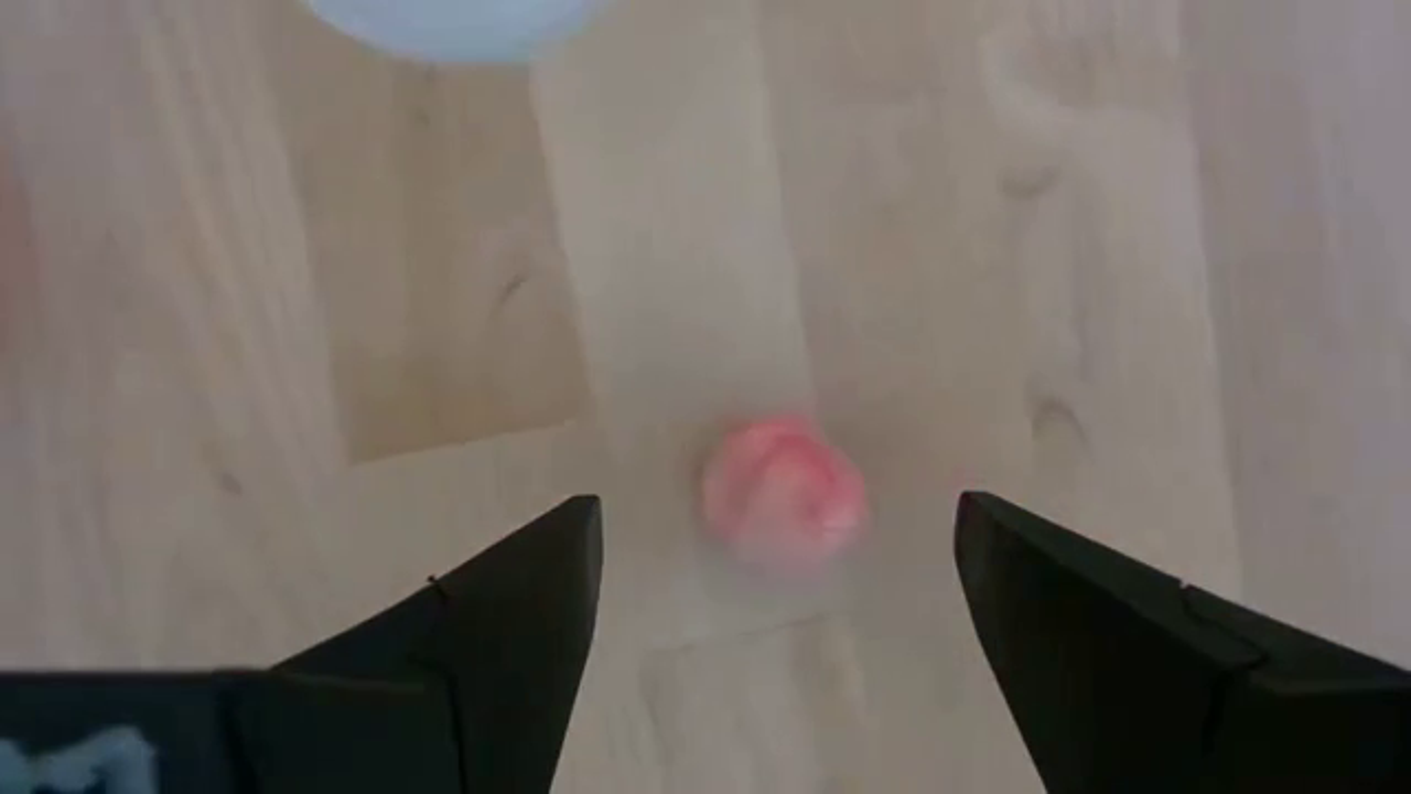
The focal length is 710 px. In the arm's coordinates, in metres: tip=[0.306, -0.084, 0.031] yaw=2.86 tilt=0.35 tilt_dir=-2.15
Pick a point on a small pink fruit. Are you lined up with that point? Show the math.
Small pink fruit: at (781, 488)
Going straight down, the gripper lands at: (750, 496)
Gap right in the picture ≈ 0.006 m
Gap up in the picture ≈ 0.002 m
Picture right, in the arm's axes = (cos(yaw), sin(yaw)) = (cos(2.86), sin(2.86)) = (-0.961, 0.278)
Picture up, in the arm's axes = (-sin(yaw), cos(yaw)) = (-0.278, -0.961)
Move = gap right × picture right + gap up × picture up = 0.006 × (-0.961, 0.278) + 0.002 × (-0.278, -0.961) = (-0.006, 0.000) m
Target = tip + move = (0.306, -0.084) + (-0.006, 0.000) = (0.300, -0.084) m
Length of the move = √((-0.006)² + 0.000²) = 0.006 m
Lined up (within 0.02 m)? 0.006 < 0.02, so yes
